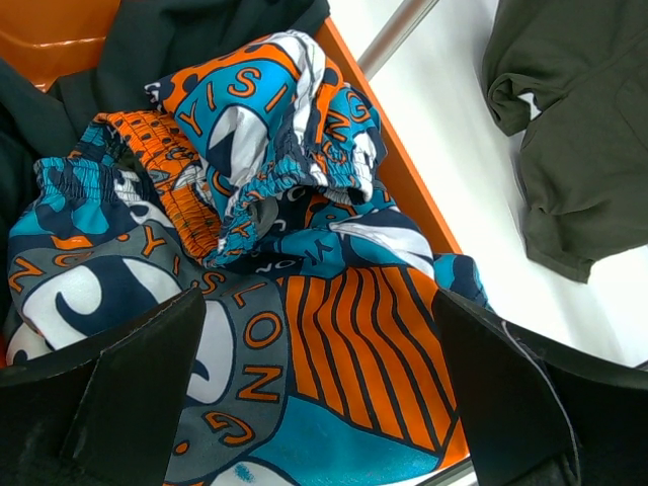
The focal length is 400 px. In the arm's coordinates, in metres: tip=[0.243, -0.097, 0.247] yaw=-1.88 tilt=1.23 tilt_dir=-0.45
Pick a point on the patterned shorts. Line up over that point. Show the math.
Patterned shorts: pixel (304, 334)
Where the gripper would land: (282, 316)
Error right in the picture ≈ 0.010 m
Error up in the picture ≈ -0.009 m
Picture right, in the arm's axes = (cos(yaw), sin(yaw)) = (cos(-1.88), sin(-1.88)) = (-0.304, -0.953)
Picture up, in the arm's axes = (-sin(yaw), cos(yaw)) = (0.953, -0.304)
Move = error right × picture right + error up × picture up = 0.010 × (-0.304, -0.953) + (-0.009) × (0.953, -0.304) = (-0.012, -0.007) m
Target = tip + move = (0.243, -0.097) + (-0.012, -0.007) = (0.231, -0.104) m
Length of the move = √((-0.012)² + (-0.007)²) = 0.014 m
Lined up already (within 0.02 m)? 0.014 < 0.02, so yes
